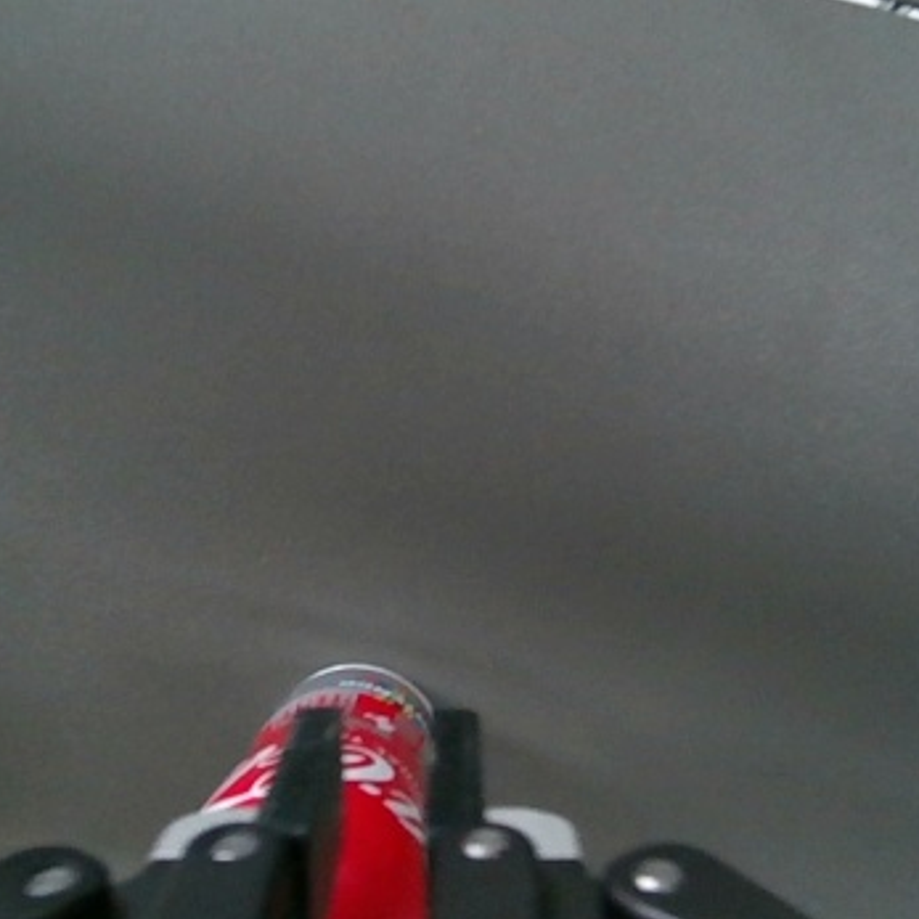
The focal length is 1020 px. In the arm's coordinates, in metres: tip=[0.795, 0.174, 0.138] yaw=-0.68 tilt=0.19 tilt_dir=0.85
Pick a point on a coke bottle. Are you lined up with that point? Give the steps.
Coke bottle: at (345, 880)
Where the gripper would land: (404, 626)
Error right in the picture ≈ -0.004 m
Error up in the picture ≈ -0.017 m
Picture right, in the arm's axes = (cos(yaw), sin(yaw)) = (cos(-0.68), sin(-0.68)) = (0.778, -0.629)
Picture up, in the arm's axes = (-sin(yaw), cos(yaw)) = (0.629, 0.778)
Move = error right × picture right + error up × picture up = -0.004 × (0.778, -0.629) + (-0.017) × (0.629, 0.778) = (-0.014, -0.011) m
New position = tip + move = (0.795, 0.174) + (-0.014, -0.011) = (0.781, 0.163) m
Length of the move = √((-0.014)² + (-0.011)²) = 0.018 m
Lined up (within 0.02 m)? 0.018 < 0.02, so yes
